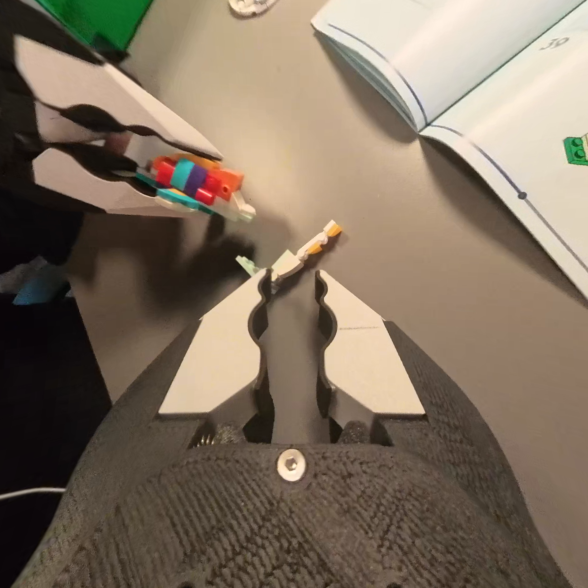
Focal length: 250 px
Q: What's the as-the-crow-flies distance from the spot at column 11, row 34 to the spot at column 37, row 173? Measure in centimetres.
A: 6.2cm.
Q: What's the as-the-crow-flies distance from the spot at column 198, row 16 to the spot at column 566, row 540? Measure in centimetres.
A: 43.6cm.
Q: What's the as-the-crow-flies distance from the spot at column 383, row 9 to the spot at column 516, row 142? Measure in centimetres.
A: 11.6cm.
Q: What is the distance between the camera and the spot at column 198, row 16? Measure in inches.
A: 9.0in.
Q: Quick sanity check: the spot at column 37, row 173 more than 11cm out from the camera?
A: Yes.
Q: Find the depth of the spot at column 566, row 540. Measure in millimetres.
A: 106mm.
